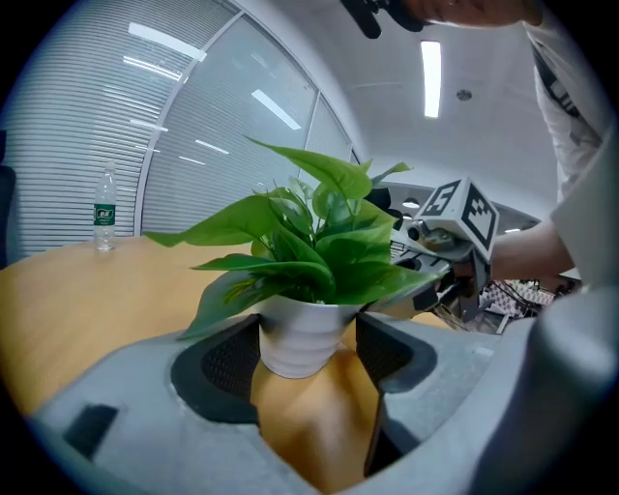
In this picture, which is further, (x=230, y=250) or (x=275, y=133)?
(x=275, y=133)

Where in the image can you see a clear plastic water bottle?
(103, 213)

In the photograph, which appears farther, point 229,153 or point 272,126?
point 272,126

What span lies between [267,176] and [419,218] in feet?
3.424

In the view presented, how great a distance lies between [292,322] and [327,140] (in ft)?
6.208

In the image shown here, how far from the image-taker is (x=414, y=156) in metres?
2.317

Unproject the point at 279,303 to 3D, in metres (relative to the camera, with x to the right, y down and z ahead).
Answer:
(-0.019, 0.034, 0.082)

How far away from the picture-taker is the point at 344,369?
13.7cm

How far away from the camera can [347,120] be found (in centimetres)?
174.6

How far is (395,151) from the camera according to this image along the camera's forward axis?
2.495 metres

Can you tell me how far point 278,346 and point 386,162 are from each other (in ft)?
11.359

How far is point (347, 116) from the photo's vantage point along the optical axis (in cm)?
173.2

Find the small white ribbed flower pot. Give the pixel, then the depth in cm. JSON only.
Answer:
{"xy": [298, 338], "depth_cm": 8.8}

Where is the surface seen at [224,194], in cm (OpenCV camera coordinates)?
(-51.0, -30.0, 76.8)

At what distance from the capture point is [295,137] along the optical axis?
108.3 centimetres

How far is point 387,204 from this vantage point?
32.30 inches

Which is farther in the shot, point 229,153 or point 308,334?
point 229,153

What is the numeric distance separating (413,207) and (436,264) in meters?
4.776

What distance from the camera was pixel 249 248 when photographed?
565mm
